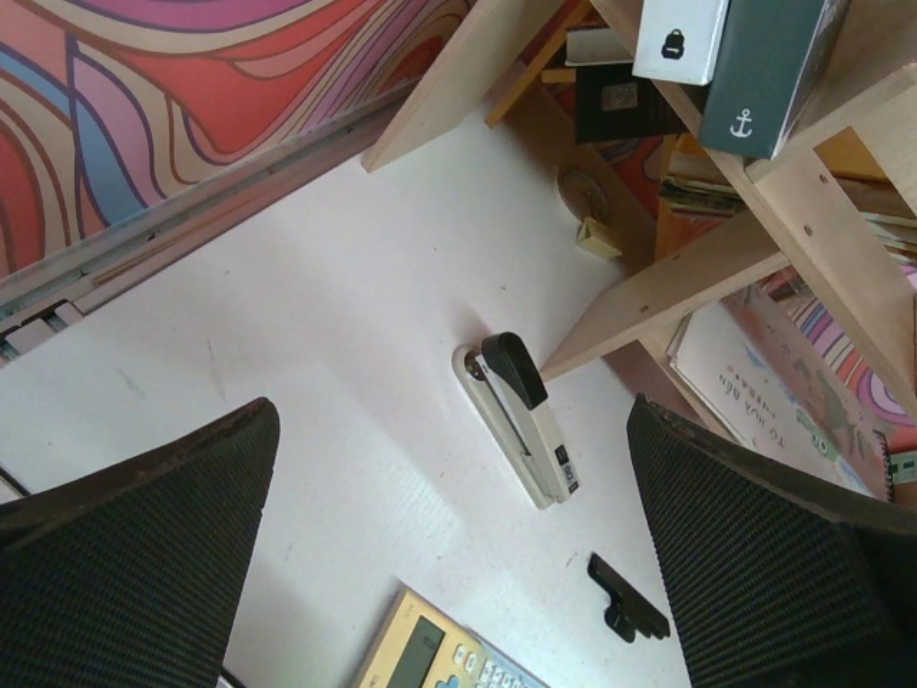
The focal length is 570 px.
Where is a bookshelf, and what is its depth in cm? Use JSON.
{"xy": [674, 274], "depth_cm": 48.5}
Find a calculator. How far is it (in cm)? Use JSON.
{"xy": [431, 658], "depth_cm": 36.0}
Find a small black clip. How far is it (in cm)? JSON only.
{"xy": [626, 596], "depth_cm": 48.1}
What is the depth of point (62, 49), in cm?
25.4
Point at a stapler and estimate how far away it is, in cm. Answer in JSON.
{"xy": [519, 416], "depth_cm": 45.1}
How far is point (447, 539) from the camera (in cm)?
41.5
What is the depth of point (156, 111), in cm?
34.4
